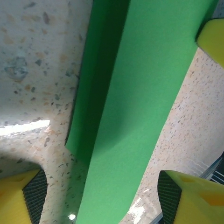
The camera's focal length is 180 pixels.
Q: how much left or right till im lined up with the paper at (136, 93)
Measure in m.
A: 0.018 meters right.
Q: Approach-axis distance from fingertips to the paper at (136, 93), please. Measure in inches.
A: 0.9 inches.
